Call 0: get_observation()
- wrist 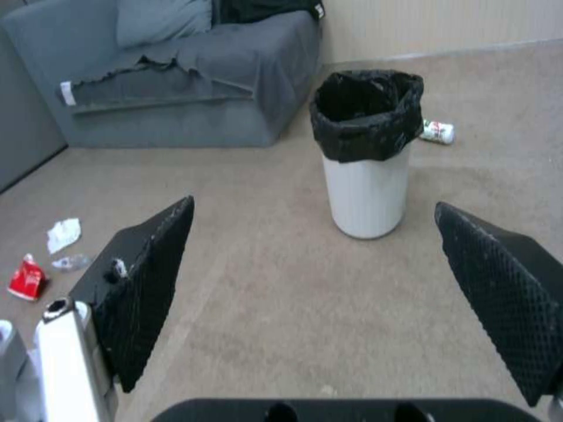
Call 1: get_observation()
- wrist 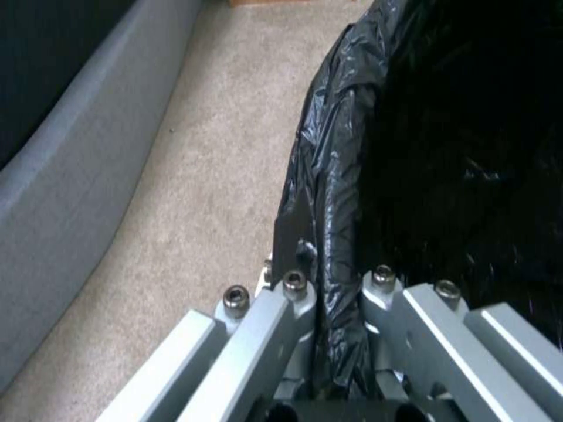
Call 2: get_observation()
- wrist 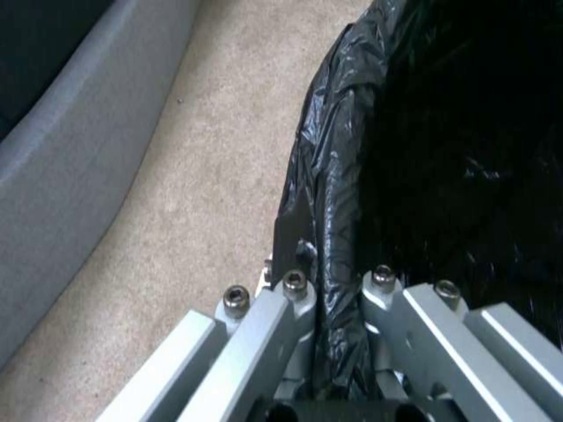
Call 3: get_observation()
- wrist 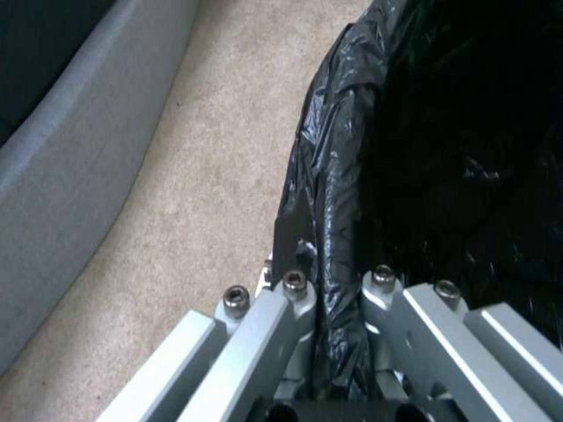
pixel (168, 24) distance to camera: 63.4 cm.
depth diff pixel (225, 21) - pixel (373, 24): 60.9 cm.
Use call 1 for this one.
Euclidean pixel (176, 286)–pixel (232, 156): 22.2 cm.
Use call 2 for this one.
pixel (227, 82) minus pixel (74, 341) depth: 21.7 cm.
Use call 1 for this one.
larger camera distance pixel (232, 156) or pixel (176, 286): Pixel (232, 156).
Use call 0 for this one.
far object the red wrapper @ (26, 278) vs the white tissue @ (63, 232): The white tissue.
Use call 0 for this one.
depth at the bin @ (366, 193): 66.5 cm.
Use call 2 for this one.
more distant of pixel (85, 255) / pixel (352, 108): Pixel (85, 255).
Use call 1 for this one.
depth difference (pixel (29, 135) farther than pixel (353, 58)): 26.2 cm.
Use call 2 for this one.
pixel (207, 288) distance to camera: 43.3 cm.
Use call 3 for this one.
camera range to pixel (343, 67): 14.3 cm.
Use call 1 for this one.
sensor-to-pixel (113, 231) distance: 53.1 cm.
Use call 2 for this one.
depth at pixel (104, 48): 45.8 cm.
